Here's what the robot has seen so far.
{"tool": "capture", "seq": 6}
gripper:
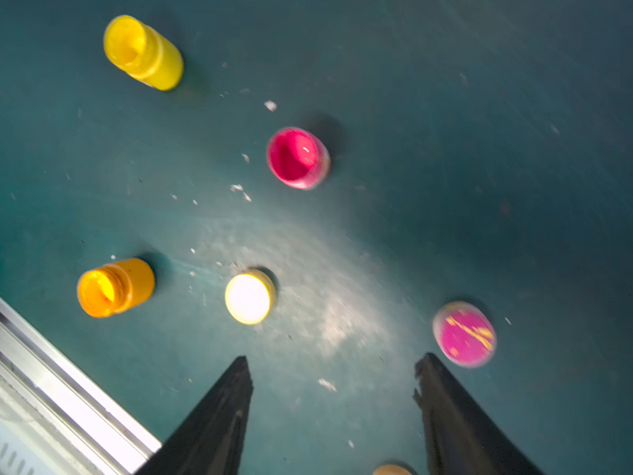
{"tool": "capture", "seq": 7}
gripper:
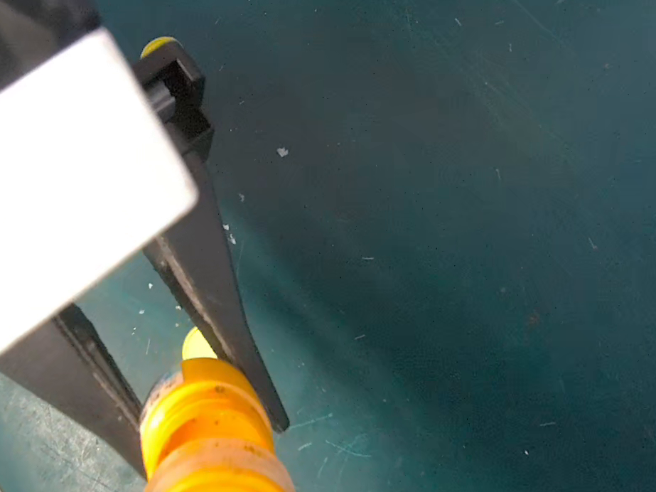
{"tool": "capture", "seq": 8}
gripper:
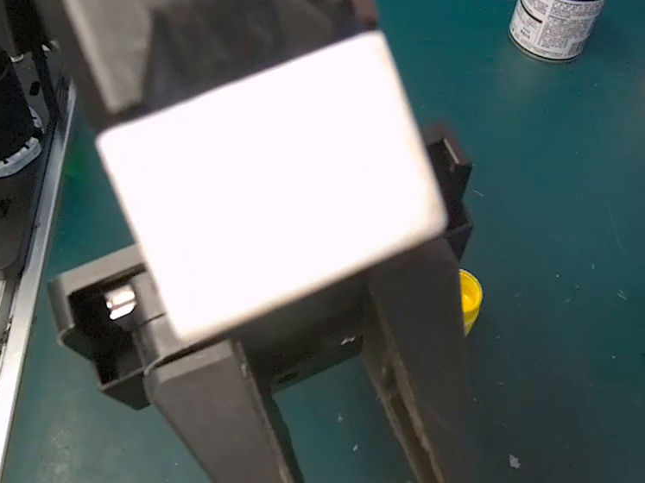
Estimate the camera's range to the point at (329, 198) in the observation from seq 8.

0.069 m

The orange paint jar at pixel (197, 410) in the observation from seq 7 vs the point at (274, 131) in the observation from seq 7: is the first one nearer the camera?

yes

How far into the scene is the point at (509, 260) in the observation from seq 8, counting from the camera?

0.403 m

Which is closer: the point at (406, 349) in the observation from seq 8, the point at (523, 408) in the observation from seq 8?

the point at (406, 349) in the observation from seq 8

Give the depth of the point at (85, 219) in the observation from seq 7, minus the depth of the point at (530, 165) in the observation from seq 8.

-0.408 m

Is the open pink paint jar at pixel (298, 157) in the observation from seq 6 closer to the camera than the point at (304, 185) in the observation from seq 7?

yes

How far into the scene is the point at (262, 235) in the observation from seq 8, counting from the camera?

0.070 m

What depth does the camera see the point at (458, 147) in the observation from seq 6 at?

0.162 m

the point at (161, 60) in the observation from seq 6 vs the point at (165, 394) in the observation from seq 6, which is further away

the point at (165, 394) in the observation from seq 6

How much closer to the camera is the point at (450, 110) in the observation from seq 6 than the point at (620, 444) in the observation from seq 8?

0.162 m

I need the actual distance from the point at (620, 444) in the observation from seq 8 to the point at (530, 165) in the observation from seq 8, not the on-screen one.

0.222 m

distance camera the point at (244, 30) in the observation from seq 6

0.183 m

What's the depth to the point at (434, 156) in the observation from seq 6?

0.166 m

